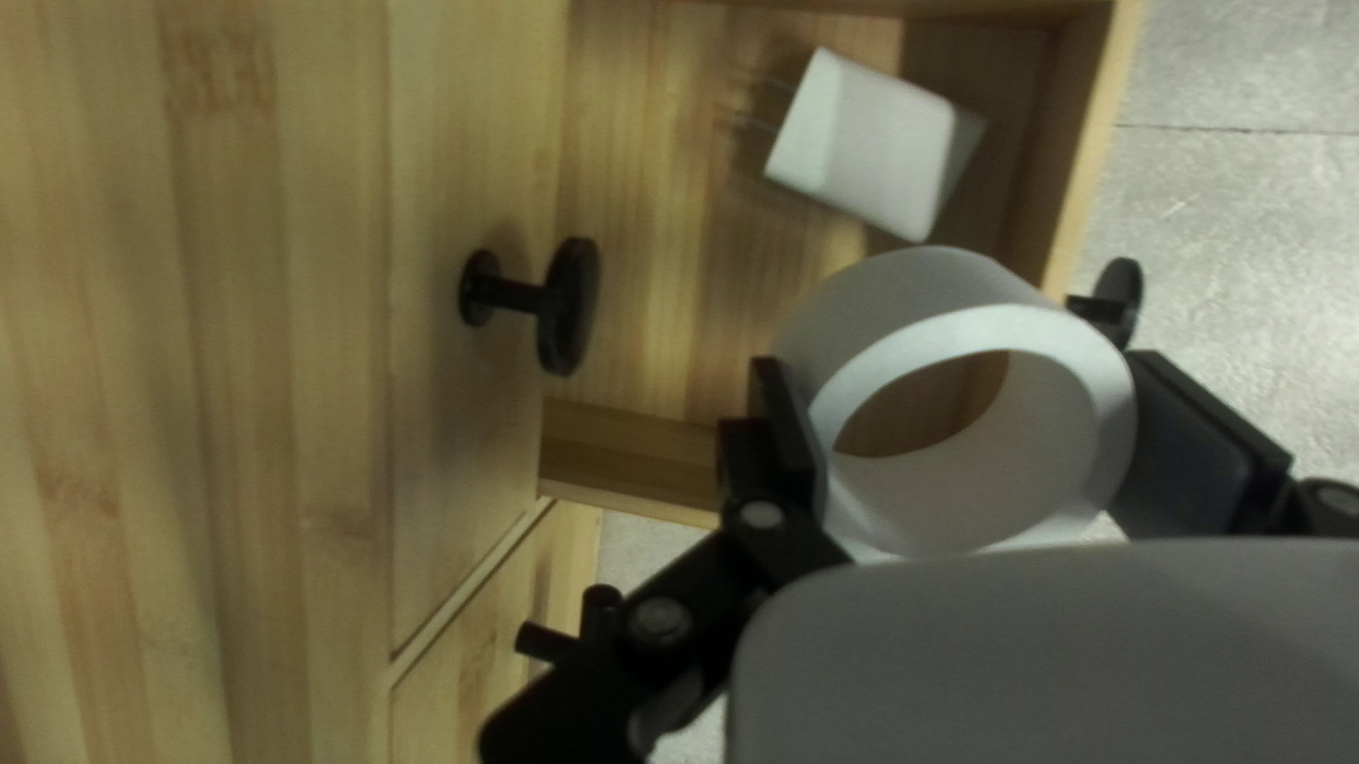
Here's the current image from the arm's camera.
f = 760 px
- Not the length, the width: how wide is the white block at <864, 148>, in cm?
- Around 5.3 centimeters across.
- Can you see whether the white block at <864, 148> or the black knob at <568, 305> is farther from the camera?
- My answer is the white block.
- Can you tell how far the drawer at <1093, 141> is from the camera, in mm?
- The depth is 172 millimeters.
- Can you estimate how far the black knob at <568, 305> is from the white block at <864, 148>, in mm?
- Straight line: 110 millimeters.
